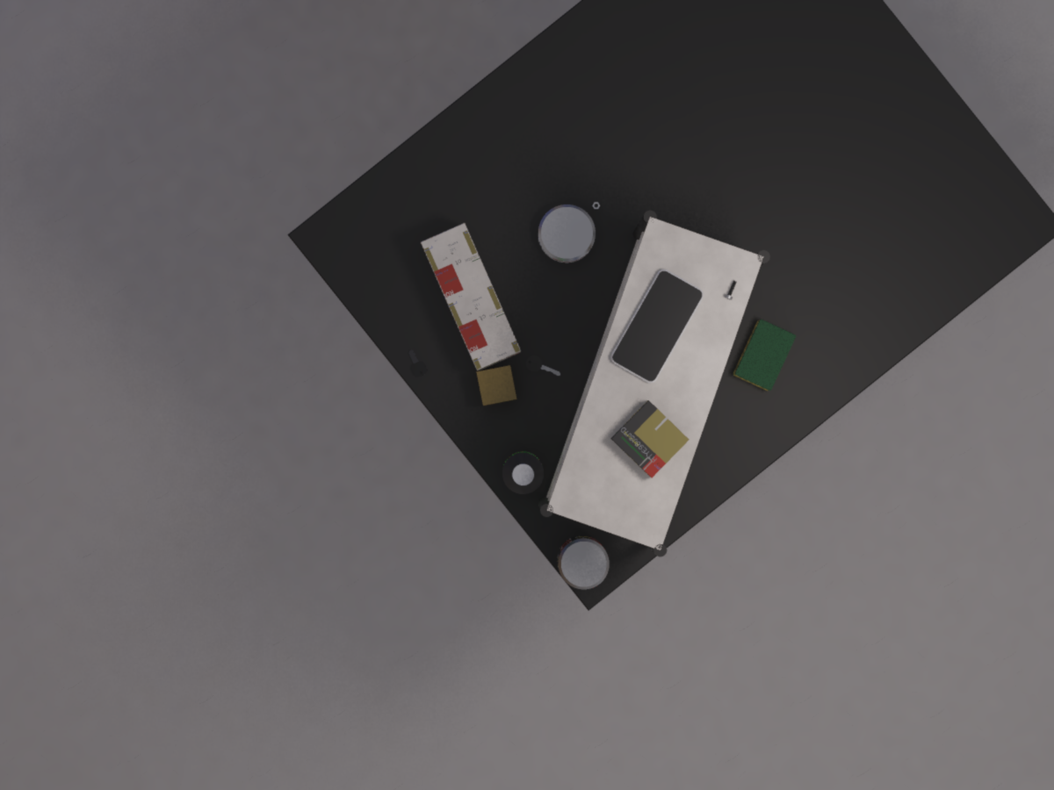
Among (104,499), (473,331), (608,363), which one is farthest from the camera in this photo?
(104,499)

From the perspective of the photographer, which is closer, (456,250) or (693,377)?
(693,377)

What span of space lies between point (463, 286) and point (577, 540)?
16.06 inches

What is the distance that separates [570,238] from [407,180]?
0.860 ft

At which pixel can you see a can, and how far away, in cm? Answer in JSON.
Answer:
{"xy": [566, 233], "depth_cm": 360.7}

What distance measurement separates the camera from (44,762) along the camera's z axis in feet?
14.520

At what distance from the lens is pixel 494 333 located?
3.567m

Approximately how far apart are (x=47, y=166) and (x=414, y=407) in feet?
2.627

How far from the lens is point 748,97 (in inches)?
143.50

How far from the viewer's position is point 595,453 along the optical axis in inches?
131.16

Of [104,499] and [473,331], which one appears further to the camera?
[104,499]

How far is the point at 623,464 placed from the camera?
131.16 inches

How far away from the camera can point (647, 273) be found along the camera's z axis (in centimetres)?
333.4

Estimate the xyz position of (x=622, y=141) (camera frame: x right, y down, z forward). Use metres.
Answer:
(0.143, -0.380, 3.644)

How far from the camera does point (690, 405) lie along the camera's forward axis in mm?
3333

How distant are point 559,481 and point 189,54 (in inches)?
58.61

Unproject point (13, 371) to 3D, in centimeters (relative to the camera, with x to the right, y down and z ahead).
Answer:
(-93.6, -4.2, 443.3)

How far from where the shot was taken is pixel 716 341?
333.4cm
